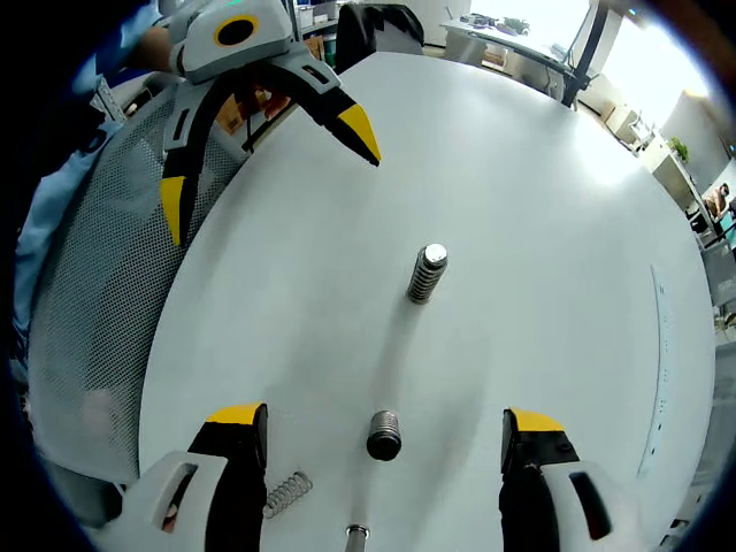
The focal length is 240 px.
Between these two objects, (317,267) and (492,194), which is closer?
(317,267)

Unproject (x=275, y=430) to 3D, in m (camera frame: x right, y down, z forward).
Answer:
(-0.070, 0.096, 0.138)

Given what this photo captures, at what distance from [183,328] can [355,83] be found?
16.34 inches

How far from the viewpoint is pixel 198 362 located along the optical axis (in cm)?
15.2

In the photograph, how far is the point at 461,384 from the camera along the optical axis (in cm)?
15.0

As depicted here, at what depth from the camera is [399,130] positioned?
236 mm

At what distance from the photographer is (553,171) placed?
224 millimetres

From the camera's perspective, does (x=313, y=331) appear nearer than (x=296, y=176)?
Yes

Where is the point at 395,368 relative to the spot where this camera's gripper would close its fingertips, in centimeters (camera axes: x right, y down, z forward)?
(0.7, -1.2, 2.9)

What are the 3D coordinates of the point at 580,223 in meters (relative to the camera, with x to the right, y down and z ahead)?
(0.229, -0.077, 0.198)

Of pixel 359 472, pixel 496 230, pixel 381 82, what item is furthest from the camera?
pixel 381 82

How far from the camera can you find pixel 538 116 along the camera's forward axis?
0.28 metres

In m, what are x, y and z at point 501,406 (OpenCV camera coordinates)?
(0.088, 0.081, 0.143)

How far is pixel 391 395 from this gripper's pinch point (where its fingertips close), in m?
0.02

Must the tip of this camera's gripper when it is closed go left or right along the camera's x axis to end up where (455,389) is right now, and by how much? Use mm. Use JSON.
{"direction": "right", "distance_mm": 48}

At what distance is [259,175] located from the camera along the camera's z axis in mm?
214

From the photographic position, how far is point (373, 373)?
0.503 feet

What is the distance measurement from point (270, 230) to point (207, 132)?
103mm

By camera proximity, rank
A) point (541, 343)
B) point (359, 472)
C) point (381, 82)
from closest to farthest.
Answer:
point (359, 472) → point (541, 343) → point (381, 82)

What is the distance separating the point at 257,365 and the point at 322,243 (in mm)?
105

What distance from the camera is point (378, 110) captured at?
25.3 cm

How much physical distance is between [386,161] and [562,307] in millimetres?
213

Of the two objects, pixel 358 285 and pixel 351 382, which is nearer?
pixel 351 382

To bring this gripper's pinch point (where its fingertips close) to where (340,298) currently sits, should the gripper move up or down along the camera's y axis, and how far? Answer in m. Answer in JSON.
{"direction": "up", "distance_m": 0.057}

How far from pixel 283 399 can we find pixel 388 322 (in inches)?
3.56

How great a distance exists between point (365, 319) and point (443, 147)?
0.665 feet

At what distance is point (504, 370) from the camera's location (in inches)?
5.98
